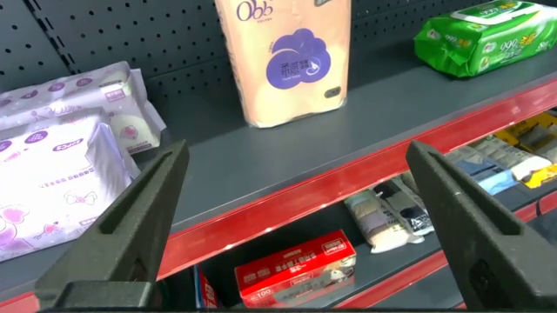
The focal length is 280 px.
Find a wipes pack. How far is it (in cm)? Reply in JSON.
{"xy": [287, 35], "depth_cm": 33.9}
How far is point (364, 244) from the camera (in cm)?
70.3
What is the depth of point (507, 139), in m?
0.867
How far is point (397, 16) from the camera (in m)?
0.625
